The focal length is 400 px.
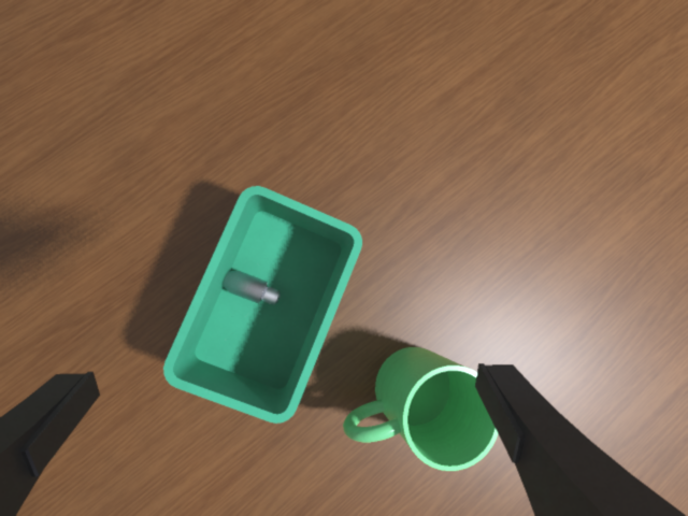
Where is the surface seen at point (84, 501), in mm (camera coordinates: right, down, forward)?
(-200, 187, 307)

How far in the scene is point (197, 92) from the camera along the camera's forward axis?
1.114 feet

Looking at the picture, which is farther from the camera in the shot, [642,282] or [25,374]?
[642,282]

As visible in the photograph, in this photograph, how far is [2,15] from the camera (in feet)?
1.05

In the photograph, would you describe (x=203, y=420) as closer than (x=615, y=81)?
Yes

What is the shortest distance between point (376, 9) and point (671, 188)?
13.46 inches

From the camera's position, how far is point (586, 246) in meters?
0.39

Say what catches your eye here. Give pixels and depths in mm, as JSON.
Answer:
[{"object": "plug", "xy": [251, 287], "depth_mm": 314}, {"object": "mug", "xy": [433, 410], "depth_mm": 349}, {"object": "bin", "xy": [264, 335], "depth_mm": 332}]

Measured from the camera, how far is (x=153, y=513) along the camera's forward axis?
1.030ft

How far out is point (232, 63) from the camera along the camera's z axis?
0.35 meters

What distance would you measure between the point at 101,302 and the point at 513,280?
1.165 ft

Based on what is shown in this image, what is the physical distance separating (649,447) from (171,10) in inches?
23.26

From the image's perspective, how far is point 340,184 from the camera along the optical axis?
35.3 cm

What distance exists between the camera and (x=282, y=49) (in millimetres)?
353

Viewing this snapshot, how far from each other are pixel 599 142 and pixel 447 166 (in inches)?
6.34

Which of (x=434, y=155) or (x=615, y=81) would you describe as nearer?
(x=434, y=155)

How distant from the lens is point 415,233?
360 millimetres

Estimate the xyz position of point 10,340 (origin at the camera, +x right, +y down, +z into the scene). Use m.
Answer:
(-0.256, 0.063, 0.307)
